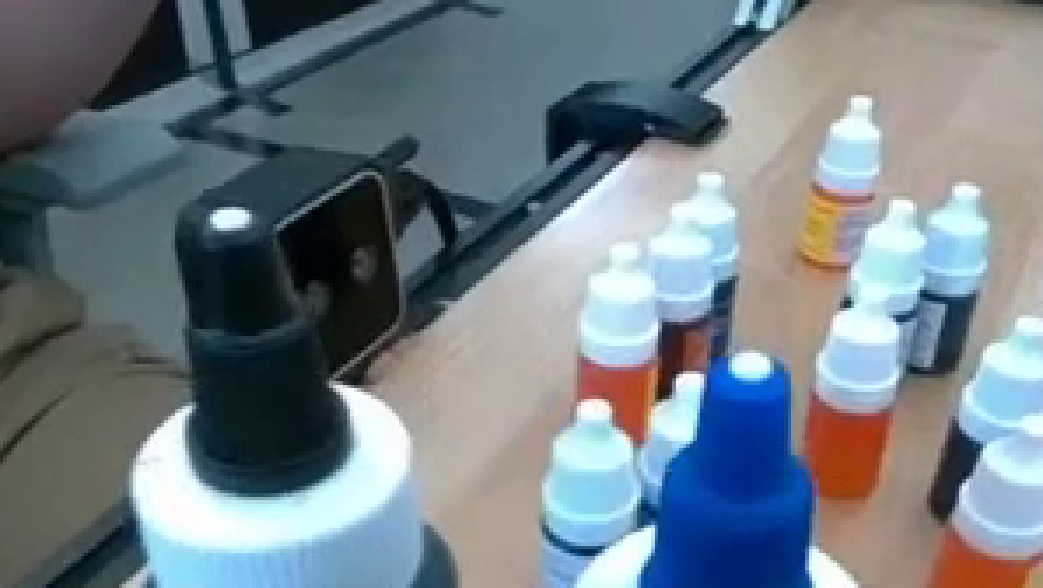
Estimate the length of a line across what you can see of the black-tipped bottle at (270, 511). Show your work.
Real size ≈ 2.5 cm
Endpoints: (149, 555), (406, 464)
Size in the image = √((406 − 149)² + (555 − 464)²) = 273 px
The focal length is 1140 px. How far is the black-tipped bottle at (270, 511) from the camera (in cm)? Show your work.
Distance = focal length × real size / size in the image = 1140 × 2.5 / 273 = 10.4 cm
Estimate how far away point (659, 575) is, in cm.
9.0
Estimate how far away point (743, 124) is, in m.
0.42
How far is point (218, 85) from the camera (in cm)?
241.8
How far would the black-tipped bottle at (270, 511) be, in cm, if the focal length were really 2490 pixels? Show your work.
Distance = focal length × real size / size in the image = 2490 × 2.5 / 273 = 22.8 cm
